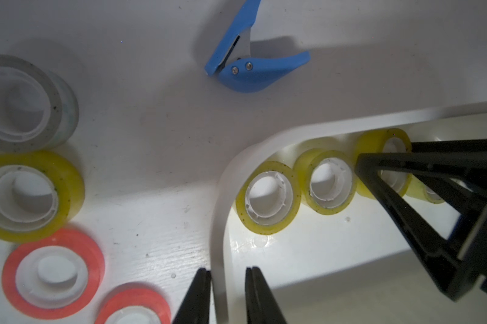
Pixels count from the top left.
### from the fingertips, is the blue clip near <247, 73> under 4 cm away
no

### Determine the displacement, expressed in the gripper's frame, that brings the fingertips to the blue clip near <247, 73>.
right by 1.0 cm, then up by 7.6 cm, then forward by 7.0 cm

